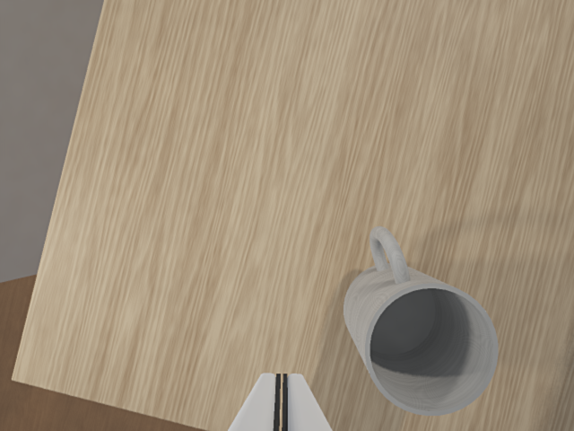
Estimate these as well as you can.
Input: Depth estimate for the mug at <419, 334>, please.
Output: About 0.309m
Input: Tell me the distance between the camera and the spot at <535, 114>.
Output: About 0.311m
Input: How far into the scene is the spot at <88, 15>, counting from the camera?
Output: About 0.612m
Input: How far does the camera sit from the spot at <491, 381>?
Output: About 0.312m
